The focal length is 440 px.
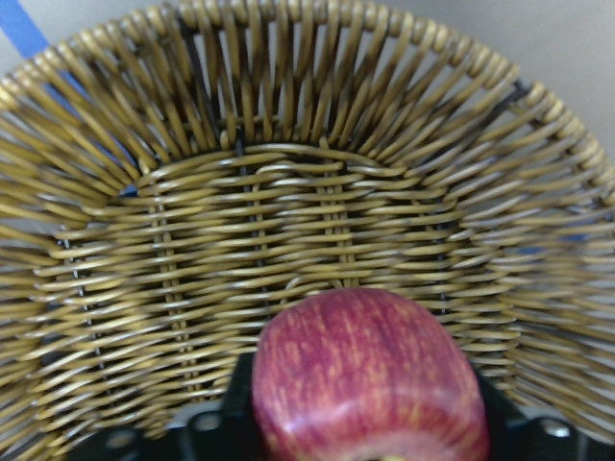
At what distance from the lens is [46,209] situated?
6.30 inches

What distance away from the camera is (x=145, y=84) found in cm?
14.6

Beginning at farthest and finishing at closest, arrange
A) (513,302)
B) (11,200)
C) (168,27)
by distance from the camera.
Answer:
(513,302) → (11,200) → (168,27)

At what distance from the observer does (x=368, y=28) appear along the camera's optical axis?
0.13 metres

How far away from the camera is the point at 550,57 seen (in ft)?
0.54

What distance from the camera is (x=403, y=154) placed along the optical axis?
16.9 cm

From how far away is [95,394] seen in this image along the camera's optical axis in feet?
0.57

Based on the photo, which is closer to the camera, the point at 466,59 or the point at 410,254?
the point at 466,59

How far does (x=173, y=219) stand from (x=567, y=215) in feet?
0.48

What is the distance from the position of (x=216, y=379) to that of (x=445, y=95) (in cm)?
13.7

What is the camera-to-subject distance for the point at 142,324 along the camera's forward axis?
0.566ft

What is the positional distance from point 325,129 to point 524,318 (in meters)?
0.11

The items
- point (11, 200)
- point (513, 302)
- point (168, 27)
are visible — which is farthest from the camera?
point (513, 302)

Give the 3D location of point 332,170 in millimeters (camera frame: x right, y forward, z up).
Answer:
(8, 170, 23)

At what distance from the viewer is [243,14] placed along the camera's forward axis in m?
0.13

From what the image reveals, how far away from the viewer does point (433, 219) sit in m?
0.17

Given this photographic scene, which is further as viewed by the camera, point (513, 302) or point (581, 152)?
point (513, 302)

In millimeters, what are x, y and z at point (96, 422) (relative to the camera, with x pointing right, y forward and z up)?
(-85, 176, -76)

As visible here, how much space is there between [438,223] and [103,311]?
134 mm

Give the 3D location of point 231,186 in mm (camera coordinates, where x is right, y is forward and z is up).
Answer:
(-31, 169, 16)

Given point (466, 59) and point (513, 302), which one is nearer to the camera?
point (466, 59)

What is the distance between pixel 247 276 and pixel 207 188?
37mm

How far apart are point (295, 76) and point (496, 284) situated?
114 mm
